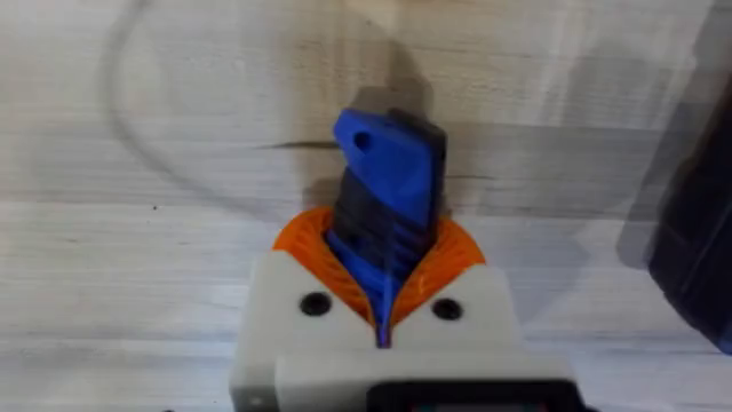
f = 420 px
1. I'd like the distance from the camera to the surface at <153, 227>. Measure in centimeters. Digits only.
20.2
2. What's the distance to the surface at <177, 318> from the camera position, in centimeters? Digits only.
22.9
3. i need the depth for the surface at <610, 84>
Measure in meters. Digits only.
0.179
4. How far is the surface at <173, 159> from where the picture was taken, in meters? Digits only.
0.187
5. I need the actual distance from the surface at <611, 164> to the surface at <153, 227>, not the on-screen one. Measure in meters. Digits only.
0.220
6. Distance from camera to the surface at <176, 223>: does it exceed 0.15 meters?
Yes
